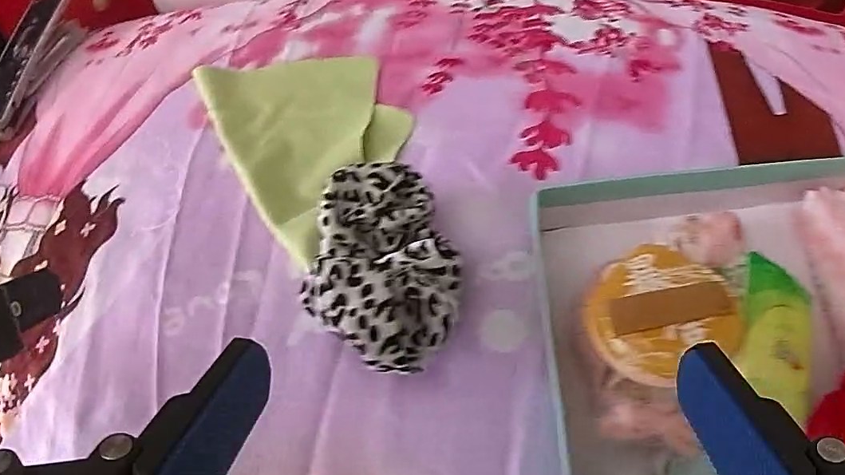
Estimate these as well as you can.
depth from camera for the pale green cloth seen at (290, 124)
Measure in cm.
Around 26.2 centimetres.

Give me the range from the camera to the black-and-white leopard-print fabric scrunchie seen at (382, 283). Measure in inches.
That's 6.2 inches.

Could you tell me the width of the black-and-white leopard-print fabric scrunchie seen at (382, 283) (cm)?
About 5.8 centimetres, judging by the image.

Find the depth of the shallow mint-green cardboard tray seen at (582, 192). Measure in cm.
19.9 centimetres.

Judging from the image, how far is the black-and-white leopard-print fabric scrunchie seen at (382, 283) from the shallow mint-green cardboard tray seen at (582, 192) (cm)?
About 9.0 centimetres.

